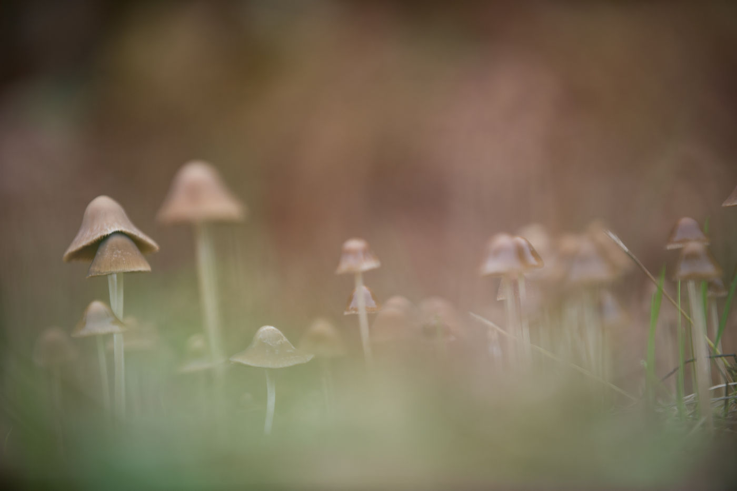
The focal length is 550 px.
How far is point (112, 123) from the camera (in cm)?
22.8
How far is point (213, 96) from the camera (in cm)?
24.3
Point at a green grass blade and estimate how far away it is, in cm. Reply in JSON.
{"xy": [651, 334], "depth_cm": 17.0}
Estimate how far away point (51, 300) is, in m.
0.197
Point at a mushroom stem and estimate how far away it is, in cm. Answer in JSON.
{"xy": [700, 355], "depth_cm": 17.4}
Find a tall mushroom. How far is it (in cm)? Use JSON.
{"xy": [112, 262], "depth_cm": 16.5}
